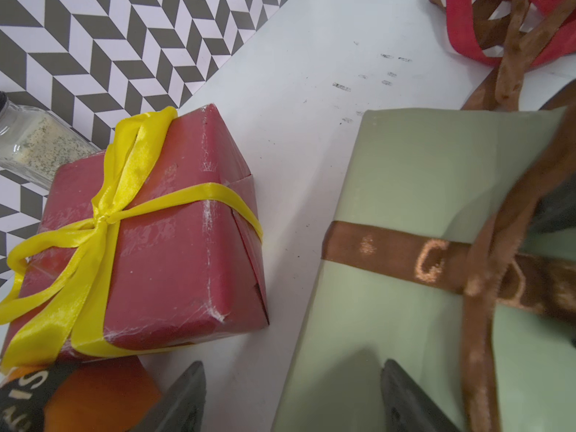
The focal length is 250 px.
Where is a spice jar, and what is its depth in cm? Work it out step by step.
Pixel: (24, 139)
Edges: (1, 165), (31, 106)
Span in the image = sqrt((31 - 1)**2 + (165 - 106)**2) = 66 px
Actual span ~ 5.8 cm
Depth = focal length * actual span / span in the image = 250 * 5.8 / 66 = 22.0 cm
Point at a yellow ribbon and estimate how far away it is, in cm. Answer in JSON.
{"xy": [73, 315], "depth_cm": 12.5}
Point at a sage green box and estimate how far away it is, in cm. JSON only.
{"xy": [437, 163], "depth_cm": 11.6}
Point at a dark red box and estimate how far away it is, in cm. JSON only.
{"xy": [187, 278], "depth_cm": 11.8}
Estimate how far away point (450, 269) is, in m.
0.10
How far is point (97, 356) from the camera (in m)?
0.13
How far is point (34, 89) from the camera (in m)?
0.26
